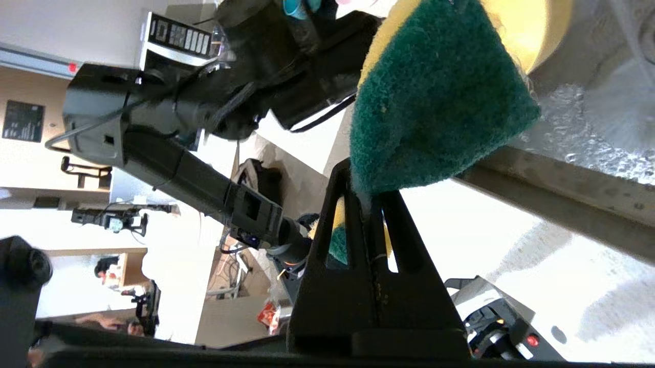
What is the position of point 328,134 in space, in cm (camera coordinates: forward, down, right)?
(71.2, -11.2, -0.1)

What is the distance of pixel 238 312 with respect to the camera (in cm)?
208.3

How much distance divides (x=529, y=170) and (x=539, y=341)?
58.3 cm

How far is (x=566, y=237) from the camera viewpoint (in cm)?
34.3

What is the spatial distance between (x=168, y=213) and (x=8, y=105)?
1.68 m

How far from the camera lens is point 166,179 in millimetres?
466

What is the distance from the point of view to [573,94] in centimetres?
52.7

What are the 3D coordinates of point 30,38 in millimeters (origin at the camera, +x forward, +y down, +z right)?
(1222, -553, -1119)

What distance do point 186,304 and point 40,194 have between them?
6.898 ft

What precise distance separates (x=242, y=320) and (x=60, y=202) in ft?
6.47

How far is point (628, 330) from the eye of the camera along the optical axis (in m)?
0.30

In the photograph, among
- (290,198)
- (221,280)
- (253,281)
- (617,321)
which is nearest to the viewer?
(617,321)

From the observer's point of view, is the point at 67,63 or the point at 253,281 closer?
the point at 67,63

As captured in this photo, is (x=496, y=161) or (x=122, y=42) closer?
(x=496, y=161)

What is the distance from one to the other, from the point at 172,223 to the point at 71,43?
2.852 feet

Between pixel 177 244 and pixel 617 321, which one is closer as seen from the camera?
pixel 617 321

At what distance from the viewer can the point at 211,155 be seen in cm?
135.0

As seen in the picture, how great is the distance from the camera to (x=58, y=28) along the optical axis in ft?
4.07

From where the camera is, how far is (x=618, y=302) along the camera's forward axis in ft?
1.01

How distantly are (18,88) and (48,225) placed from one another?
108.6 cm

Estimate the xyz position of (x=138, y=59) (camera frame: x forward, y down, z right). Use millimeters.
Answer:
(1172, -457, -684)

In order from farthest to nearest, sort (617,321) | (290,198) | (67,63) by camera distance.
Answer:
(290,198)
(67,63)
(617,321)

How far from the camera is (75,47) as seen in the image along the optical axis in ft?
4.21
